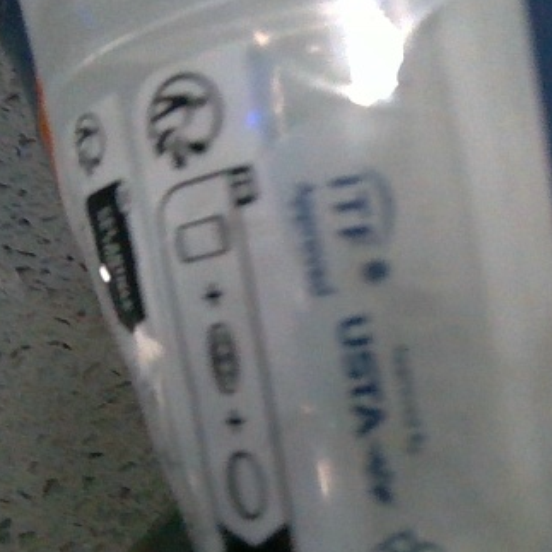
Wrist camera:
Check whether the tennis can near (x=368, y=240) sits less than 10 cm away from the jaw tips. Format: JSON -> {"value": true}
